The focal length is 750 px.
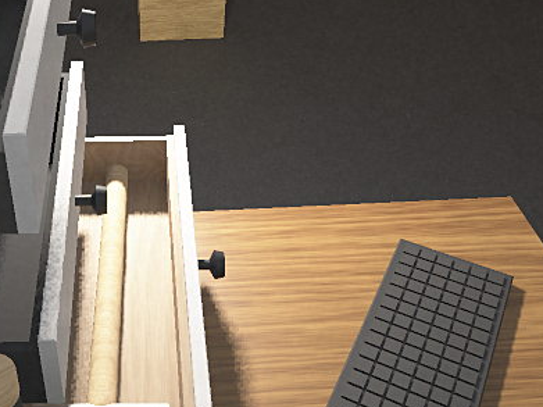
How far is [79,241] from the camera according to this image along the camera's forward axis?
2.508ft

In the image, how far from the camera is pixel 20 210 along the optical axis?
0.403 metres

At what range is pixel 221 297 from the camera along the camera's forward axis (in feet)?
2.803

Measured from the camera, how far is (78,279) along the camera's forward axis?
0.723m

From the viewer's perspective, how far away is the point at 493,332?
842 millimetres

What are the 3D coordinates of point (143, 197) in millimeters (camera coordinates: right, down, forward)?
(-143, -6, 827)

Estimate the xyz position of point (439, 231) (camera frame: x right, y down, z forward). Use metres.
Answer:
(0.205, 0.034, 0.979)

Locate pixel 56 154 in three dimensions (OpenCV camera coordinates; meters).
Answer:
(-0.192, -0.043, 0.647)

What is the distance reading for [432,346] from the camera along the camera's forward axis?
0.814 metres

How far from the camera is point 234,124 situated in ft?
8.675

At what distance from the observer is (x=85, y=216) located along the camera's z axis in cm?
79.4

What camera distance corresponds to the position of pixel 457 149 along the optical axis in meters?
2.642
